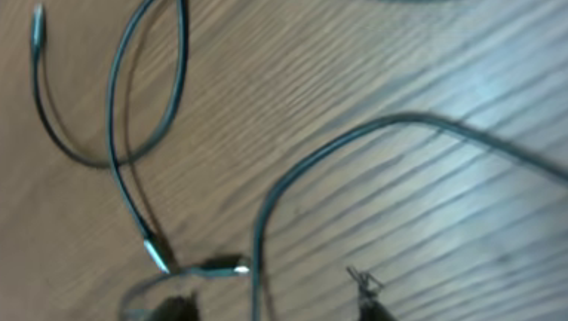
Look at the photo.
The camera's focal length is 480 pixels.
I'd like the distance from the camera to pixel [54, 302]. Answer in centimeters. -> 42 cm
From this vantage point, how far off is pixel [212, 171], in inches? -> 11 in
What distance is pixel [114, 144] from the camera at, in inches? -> 13 in
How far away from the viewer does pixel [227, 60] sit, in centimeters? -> 27 cm
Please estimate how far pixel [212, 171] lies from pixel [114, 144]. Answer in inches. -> 4 in
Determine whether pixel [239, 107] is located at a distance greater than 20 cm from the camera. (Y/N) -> Y
